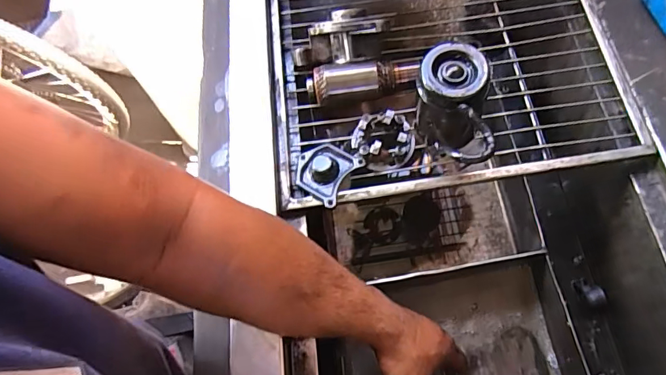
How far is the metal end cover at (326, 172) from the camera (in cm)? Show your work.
Endpoints: (359, 155), (324, 206)
True size ≈ 7.0 cm
Size in the image = √((359 − 324)² + (206 − 155)²) = 62 px
Focal length ≈ 450 px
Distance = focal length × true size / size in the image = 450 × 7.0 / 62 = 50.8 cm
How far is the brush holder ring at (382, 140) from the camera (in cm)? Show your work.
Endpoints: (349, 140), (415, 140)
True size ≈ 7.7 cm
Size in the image = 415 − 349 = 66 px
Distance = focal length × true size / size in the image = 450 × 7.7 / 66 = 52.5 cm
